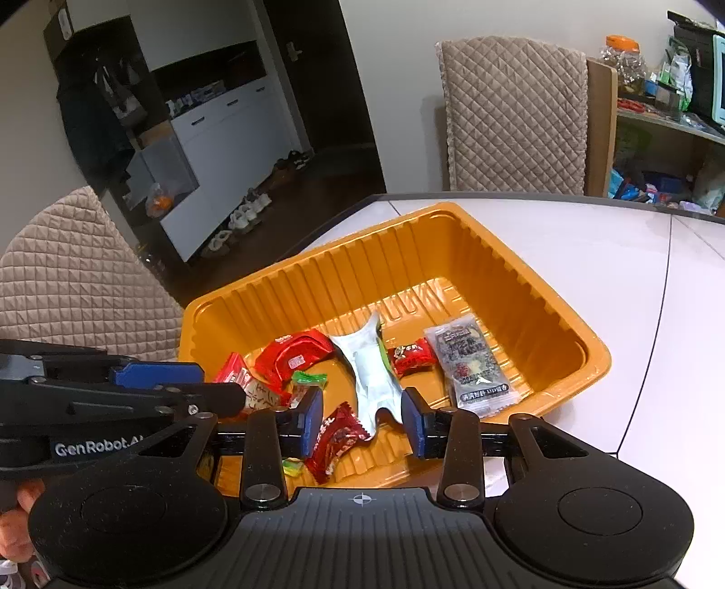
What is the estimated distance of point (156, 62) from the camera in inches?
52.28

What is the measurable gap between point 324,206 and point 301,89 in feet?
4.491

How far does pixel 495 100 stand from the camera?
763mm

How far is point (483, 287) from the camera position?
27.3cm

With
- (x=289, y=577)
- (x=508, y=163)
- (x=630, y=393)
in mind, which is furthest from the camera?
(x=508, y=163)

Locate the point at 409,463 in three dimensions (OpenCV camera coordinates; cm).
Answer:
(2.3, 7.3, 15.3)

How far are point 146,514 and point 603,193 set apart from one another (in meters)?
1.025

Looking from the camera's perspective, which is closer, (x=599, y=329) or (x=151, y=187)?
(x=599, y=329)

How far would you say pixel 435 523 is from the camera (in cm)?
4.9

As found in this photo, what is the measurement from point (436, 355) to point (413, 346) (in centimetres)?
1.9

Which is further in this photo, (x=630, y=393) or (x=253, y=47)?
(x=253, y=47)

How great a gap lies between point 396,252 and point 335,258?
0.057 metres

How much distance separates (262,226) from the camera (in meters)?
2.137

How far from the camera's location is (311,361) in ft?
0.937

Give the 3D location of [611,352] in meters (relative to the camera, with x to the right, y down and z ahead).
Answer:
(0.212, 0.033, 0.230)

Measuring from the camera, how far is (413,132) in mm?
1150

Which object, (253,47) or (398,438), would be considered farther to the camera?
(253,47)

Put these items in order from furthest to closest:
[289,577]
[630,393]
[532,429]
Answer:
[630,393], [532,429], [289,577]

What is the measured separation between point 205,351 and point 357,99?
2.779 meters

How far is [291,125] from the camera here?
2.677 meters

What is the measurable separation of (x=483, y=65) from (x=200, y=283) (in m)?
1.797

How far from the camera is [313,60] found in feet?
7.334

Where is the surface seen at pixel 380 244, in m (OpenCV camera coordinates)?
(0.017, -0.062, 0.301)
